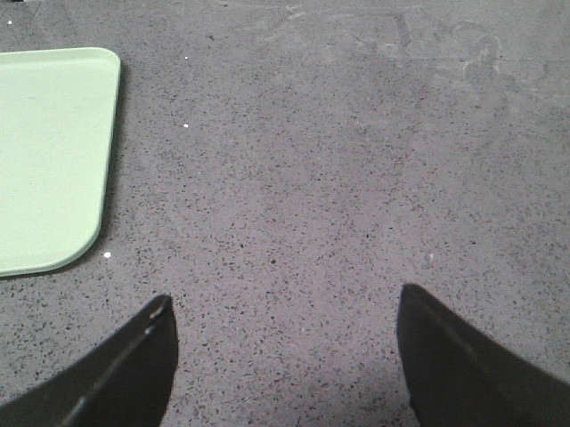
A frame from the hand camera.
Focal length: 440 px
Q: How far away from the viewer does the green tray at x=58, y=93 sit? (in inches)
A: 16.8
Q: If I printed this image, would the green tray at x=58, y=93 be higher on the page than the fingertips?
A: yes
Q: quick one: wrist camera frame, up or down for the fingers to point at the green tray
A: up
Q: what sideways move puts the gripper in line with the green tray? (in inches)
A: left by 8.7
